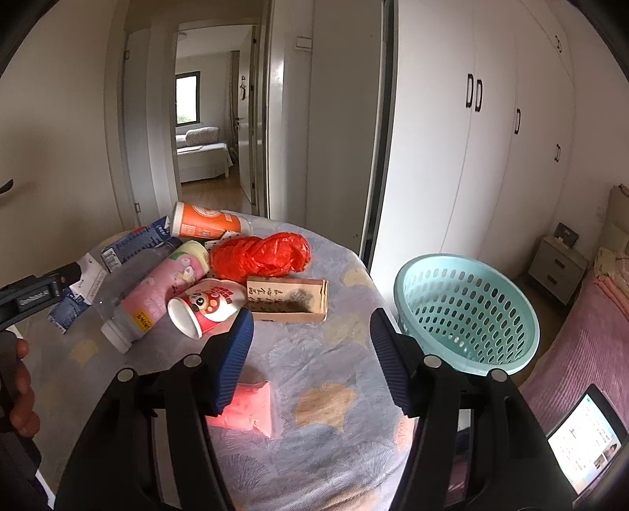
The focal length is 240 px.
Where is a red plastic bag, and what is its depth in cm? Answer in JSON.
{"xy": [280, 254], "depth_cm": 26.0}
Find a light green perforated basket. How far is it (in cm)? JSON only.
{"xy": [466, 315], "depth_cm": 44.7}
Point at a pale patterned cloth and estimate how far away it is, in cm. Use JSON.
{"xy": [339, 449], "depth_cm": 15.2}
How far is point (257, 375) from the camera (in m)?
0.209
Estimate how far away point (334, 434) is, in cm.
16.4
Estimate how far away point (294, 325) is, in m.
0.266
